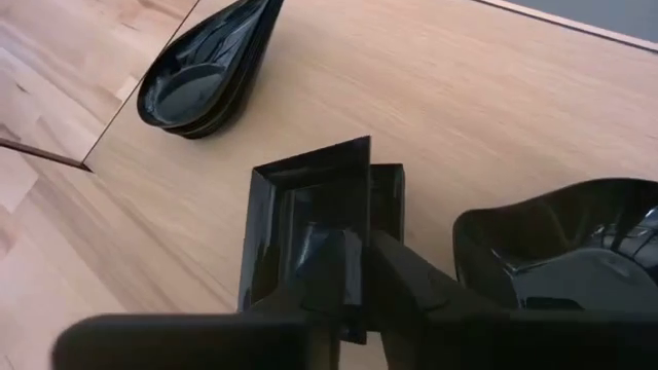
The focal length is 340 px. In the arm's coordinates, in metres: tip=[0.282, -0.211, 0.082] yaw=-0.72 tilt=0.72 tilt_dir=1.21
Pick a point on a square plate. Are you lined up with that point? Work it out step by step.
Square plate: at (309, 220)
Spot straight below the gripper: (381, 258)
Offset right in the image ≈ -0.021 m
Offset up in the image ≈ 0.012 m
Image right, in the arm's axes = (cos(yaw), sin(yaw)) = (cos(-0.72), sin(-0.72)) = (0.752, -0.659)
Image up, in the arm's axes = (-sin(yaw), cos(yaw)) = (0.659, 0.752)
Move = offset right × image right + offset up × image up = -0.021 × (0.752, -0.659) + 0.012 × (0.659, 0.752) = (-0.008, 0.023) m
New position = tip + move = (0.282, -0.211) + (-0.008, 0.023) = (0.274, -0.188) m
Distance to move = √((-0.008)² + 0.023²) = 0.024 m
Lined up (within 0.02 m)? 0.024 ≥ 0.02, so no
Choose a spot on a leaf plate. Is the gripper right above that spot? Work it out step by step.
Leaf plate: at (555, 247)
Spot straight below the gripper: (381, 258)
Offset right in the image ≈ 0.061 m
Offset up in the image ≈ -0.001 m
Image right, in the arm's axes = (cos(yaw), sin(yaw)) = (cos(-0.72), sin(-0.72)) = (0.752, -0.659)
Image up, in the arm's axes = (-sin(yaw), cos(yaw)) = (0.659, 0.752)
Move = offset right × image right + offset up × image up = 0.061 × (0.752, -0.659) + (-0.001) × (0.659, 0.752) = (0.045, -0.041) m
New position = tip + move = (0.282, -0.211) + (0.045, -0.041) = (0.327, -0.252) m
Distance to move = √(0.045² + (-0.041)²) = 0.061 m
Lined up (within 0.02 m)? 0.061 ≥ 0.02, so no
